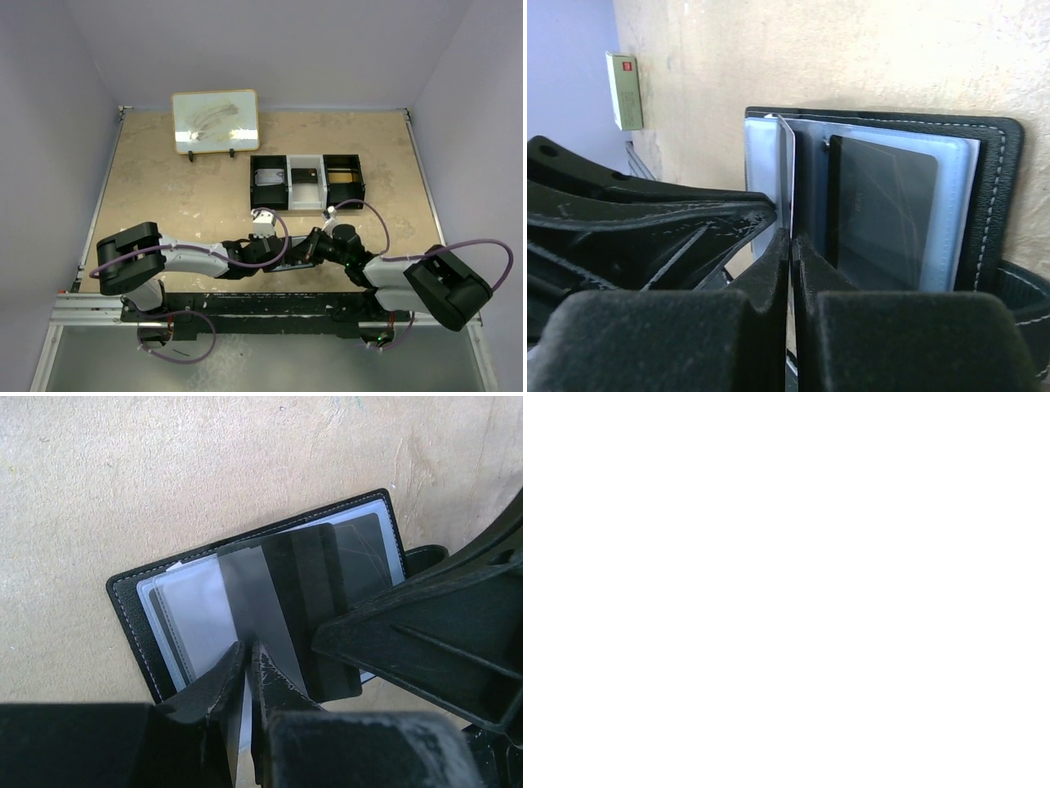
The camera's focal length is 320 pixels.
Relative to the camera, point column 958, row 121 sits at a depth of 9.3 cm.
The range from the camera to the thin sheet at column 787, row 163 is 16.0 cm.
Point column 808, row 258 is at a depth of 10.3 cm.
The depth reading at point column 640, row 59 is 46.0 cm.
